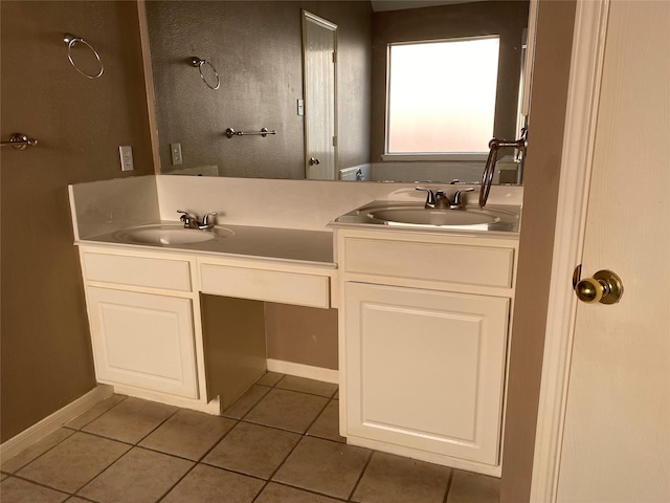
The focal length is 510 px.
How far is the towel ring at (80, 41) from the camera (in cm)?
189.8
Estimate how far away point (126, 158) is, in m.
2.213
